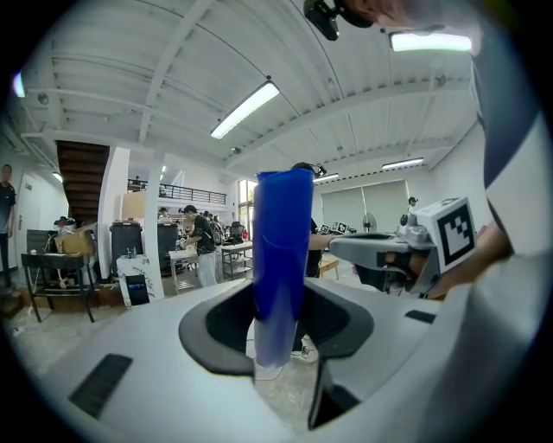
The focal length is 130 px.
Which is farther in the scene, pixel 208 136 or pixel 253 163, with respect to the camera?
pixel 253 163

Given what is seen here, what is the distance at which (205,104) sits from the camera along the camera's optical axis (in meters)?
1.26

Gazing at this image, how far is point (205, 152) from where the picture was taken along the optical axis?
237.2 cm

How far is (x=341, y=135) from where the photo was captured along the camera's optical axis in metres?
1.98

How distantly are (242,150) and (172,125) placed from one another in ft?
4.27

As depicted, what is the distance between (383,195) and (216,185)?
6281 mm

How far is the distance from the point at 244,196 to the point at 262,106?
381.0cm

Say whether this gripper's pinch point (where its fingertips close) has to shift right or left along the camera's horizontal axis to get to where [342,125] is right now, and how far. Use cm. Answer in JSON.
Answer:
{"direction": "right", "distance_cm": 112.8}

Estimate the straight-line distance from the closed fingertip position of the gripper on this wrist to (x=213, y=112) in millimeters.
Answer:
2139

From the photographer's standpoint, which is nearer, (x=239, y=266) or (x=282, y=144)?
(x=282, y=144)

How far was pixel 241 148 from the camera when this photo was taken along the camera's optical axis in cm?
234.3

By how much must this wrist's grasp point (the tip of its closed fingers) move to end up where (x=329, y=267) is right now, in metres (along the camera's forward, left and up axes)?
(1.914, -0.946, -0.840)

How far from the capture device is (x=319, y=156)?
272.3 cm

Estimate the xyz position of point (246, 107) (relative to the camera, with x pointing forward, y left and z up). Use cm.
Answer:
(115.9, 28.9, 116.4)

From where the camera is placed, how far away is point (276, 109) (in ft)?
4.91

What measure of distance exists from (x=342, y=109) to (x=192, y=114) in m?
2.01

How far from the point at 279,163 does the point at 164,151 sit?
95.48 inches

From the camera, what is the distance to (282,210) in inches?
2.81

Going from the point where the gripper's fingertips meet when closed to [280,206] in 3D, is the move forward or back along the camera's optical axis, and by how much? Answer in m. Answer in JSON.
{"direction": "back", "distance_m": 0.039}

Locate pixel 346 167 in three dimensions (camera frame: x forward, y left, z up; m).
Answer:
(2.814, -1.780, 1.162)

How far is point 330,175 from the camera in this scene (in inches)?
127.52

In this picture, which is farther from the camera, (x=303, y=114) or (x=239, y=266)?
(x=239, y=266)

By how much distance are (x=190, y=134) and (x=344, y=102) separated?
7.768ft

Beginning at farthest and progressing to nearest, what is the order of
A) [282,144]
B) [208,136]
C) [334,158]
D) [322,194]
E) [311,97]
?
1. [322,194]
2. [334,158]
3. [282,144]
4. [208,136]
5. [311,97]

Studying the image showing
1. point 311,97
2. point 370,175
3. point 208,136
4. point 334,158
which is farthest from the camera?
point 370,175

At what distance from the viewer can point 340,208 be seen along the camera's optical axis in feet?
13.20

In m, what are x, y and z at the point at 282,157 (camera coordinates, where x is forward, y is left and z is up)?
(2.813, -0.196, 1.304)
